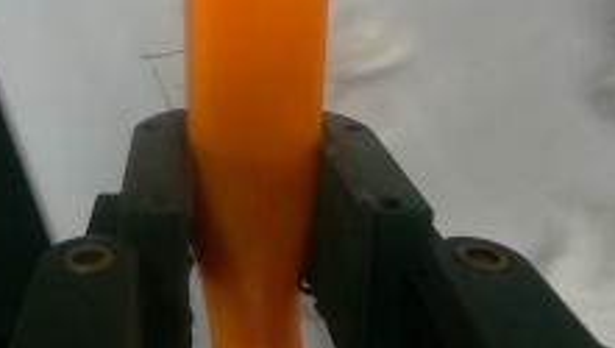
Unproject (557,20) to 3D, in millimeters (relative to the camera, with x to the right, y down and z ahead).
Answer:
(69, -44, 183)

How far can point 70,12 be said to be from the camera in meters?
0.225

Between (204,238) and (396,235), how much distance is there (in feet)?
0.107

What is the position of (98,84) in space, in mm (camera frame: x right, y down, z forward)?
(-79, -34, 219)

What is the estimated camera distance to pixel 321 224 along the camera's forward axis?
0.313ft

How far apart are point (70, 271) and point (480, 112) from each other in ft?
0.475

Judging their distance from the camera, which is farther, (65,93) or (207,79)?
(65,93)

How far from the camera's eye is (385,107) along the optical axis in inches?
7.59

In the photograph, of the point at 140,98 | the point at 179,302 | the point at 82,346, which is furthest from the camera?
the point at 140,98

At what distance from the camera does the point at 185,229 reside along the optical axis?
0.249 ft

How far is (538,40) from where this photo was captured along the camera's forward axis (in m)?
0.184

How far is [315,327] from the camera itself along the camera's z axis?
0.191 metres

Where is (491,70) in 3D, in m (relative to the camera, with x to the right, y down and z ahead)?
(0.052, -0.030, 0.187)

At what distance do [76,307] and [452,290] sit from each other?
1.59 inches

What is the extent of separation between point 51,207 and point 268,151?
0.159 meters

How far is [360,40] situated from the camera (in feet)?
0.645

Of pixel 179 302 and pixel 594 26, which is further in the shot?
pixel 594 26

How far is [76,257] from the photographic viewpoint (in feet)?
0.229

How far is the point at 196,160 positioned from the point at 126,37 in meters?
0.143

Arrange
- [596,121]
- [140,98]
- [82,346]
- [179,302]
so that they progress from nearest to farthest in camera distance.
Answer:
[82,346] < [179,302] < [596,121] < [140,98]

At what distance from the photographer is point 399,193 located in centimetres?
8.3

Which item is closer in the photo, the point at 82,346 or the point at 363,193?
the point at 82,346

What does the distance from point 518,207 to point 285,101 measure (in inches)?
4.37
